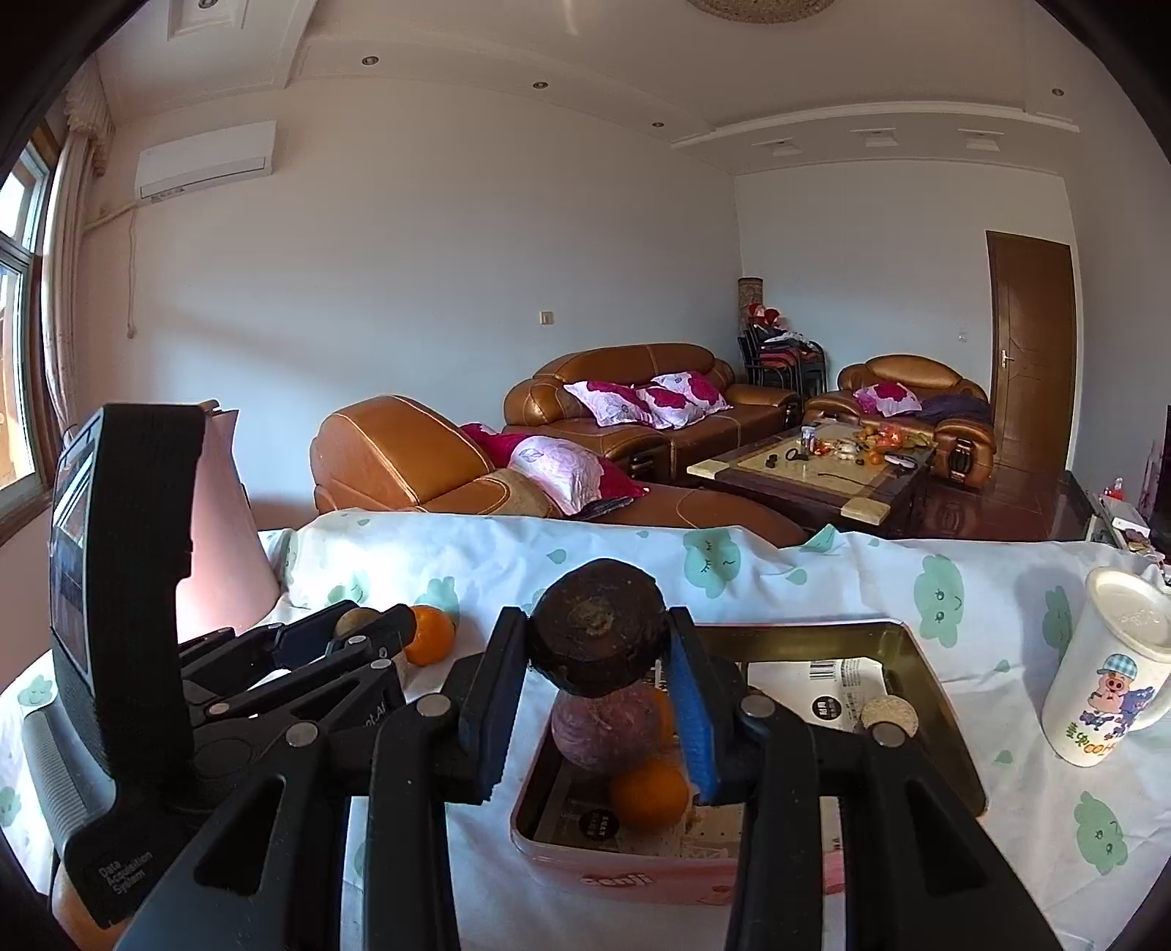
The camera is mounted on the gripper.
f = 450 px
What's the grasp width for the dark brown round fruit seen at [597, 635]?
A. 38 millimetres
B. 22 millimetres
A
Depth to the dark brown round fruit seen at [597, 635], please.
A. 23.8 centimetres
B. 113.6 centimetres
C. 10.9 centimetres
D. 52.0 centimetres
C
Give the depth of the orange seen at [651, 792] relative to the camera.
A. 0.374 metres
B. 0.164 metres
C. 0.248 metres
B
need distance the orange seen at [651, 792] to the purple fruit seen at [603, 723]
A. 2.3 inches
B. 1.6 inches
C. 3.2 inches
B
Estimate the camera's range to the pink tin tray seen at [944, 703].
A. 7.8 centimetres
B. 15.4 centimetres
B
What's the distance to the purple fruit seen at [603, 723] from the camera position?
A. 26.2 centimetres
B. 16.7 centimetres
B
